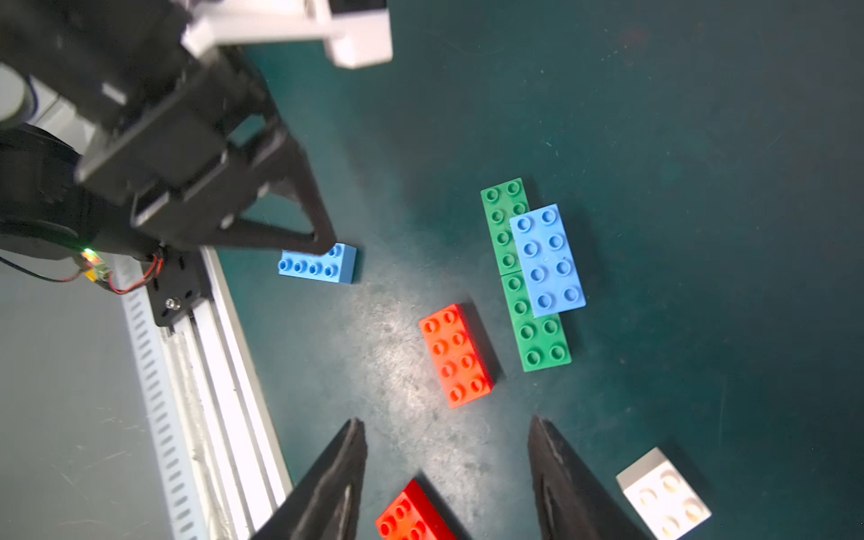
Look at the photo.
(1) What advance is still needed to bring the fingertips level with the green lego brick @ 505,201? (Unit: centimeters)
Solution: 17.0 cm
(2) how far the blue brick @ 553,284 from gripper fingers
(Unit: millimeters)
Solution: 133 mm
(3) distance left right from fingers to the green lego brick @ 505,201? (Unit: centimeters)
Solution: Right: 5.0 cm
